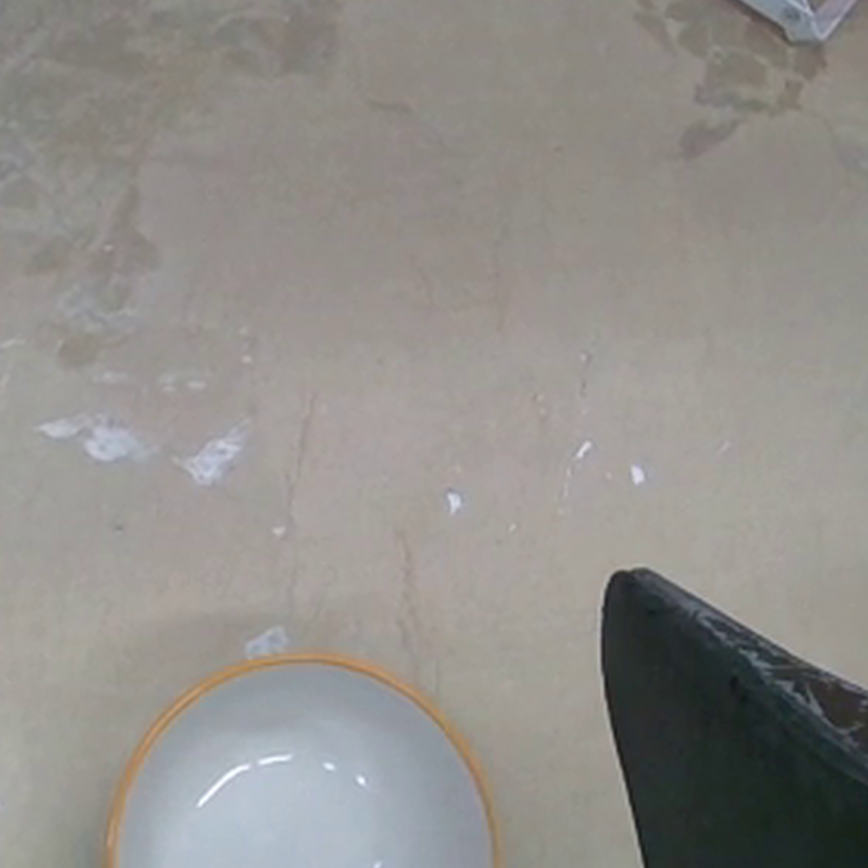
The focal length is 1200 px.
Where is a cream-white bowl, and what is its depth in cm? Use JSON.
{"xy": [302, 832], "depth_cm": 37.2}
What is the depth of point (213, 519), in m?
0.416
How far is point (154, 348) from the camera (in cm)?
43.3
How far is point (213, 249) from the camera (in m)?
0.449
